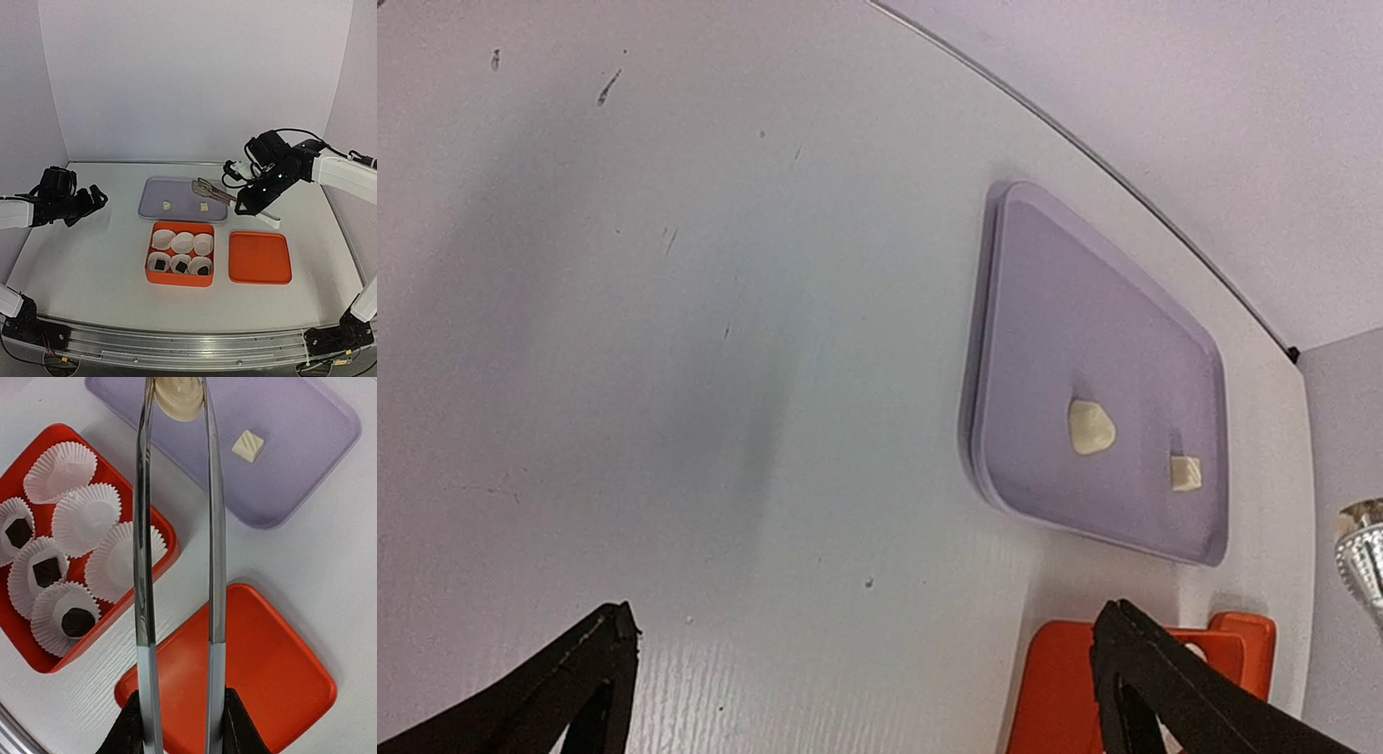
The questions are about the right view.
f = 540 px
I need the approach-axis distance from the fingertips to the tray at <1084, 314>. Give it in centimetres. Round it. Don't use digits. Twenty-seven centimetres.
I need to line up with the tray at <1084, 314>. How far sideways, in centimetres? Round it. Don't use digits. Fifteen centimetres to the right.
